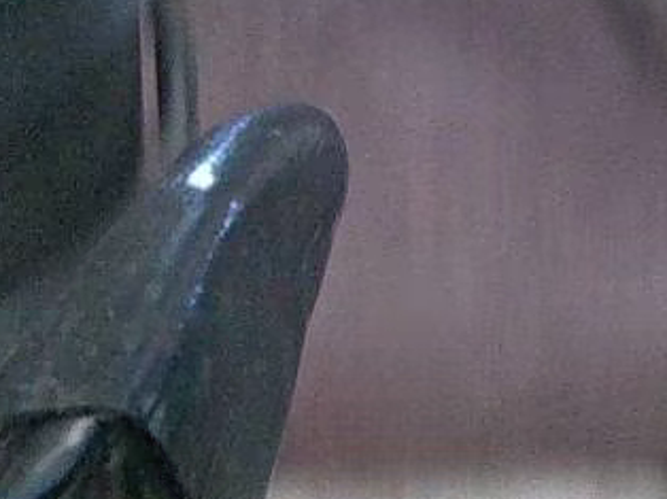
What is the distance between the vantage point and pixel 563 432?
0.80 meters

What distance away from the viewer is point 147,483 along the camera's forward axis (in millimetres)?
63

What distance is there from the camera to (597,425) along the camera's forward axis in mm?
795

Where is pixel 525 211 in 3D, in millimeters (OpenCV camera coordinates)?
(141, -28, 623)

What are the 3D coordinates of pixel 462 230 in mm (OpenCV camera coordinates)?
(93, -14, 620)

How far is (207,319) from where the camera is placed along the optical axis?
0.07 meters

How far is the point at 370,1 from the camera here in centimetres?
74.9

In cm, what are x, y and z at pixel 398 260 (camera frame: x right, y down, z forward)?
(4.7, 0.7, 62.0)

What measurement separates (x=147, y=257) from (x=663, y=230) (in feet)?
2.04

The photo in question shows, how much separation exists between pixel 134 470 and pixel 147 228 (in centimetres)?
2.0

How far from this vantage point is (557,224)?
623 mm

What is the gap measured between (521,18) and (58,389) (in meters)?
0.76

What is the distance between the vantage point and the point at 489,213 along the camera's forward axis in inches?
24.47

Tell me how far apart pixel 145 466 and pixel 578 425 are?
784 mm

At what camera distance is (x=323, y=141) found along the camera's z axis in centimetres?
9.5

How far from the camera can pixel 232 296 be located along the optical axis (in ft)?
0.23
